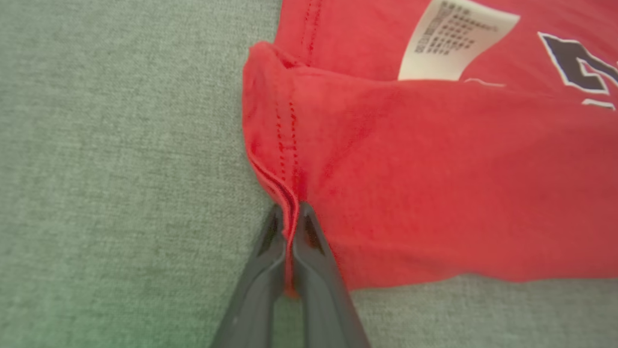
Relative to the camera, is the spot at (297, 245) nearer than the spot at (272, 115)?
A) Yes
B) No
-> A
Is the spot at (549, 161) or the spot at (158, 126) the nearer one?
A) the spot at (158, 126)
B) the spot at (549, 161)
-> A
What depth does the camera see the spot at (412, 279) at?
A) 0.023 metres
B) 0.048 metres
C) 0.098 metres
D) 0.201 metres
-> C
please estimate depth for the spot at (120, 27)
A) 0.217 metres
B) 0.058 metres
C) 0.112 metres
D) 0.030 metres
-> C
